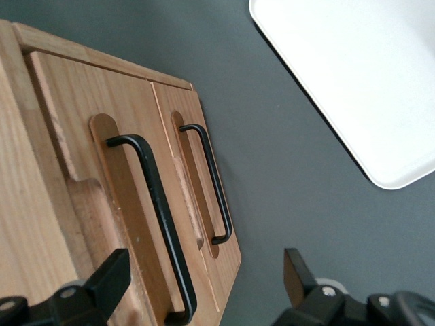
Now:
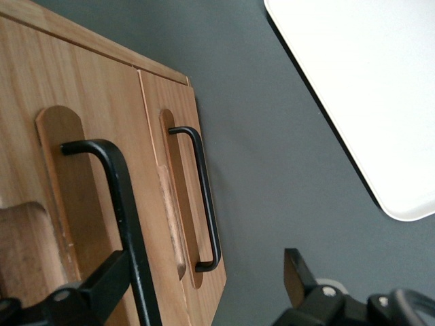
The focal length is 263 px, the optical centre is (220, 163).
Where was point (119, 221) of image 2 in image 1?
[150, 189]
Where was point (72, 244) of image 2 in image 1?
[119, 208]
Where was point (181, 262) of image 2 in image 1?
[199, 236]
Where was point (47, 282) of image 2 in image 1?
[105, 234]
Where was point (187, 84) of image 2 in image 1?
[191, 89]
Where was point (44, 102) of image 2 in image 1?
[92, 111]
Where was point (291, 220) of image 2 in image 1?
[294, 199]
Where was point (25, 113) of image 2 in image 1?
[82, 119]
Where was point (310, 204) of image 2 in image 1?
[308, 183]
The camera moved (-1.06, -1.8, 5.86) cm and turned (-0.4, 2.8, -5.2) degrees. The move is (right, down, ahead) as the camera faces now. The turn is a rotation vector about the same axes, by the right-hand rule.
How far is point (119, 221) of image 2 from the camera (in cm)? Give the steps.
Match in image 1: (150, 189)
Lens distortion: small
Without the rotation = (150, 189) rotated by (0.4, -2.8, 5.2) degrees = (134, 180)
Parallax in y = 180 - 221 = -41 px
Pixels from centre = 180 - 163 = 17 px
Depth = (focal length * move down - pixels from centre * move ahead) / parallax = (263 * (-1.8) - 17 * 5.86) / (-41) = (-473.4 - 99.62) / (-41) = -573.02 / (-41) = 14.0 cm
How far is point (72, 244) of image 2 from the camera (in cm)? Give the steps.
Match in image 1: (119, 208)
Lens distortion: small
Without the rotation = (119, 208) rotated by (0.4, -2.8, 5.2) degrees = (100, 197)
Parallax in y = 197 - 244 = -47 px
Pixels from centre = 197 - 163 = 34 px
Depth = (focal length * move down - pixels from centre * move ahead) / parallax = (263 * (-1.8) - 34 * 5.86) / (-47) = (-473.4 - 199.24) / (-47) = -672.64 / (-47) = 14.3 cm
